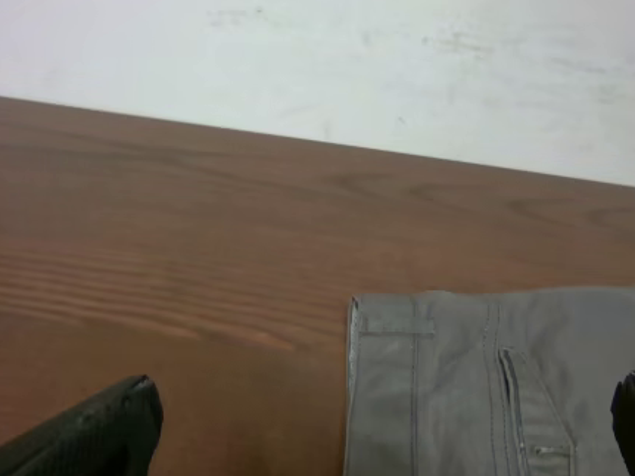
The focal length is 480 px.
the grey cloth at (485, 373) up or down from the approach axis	down
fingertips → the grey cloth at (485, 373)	0.248 metres
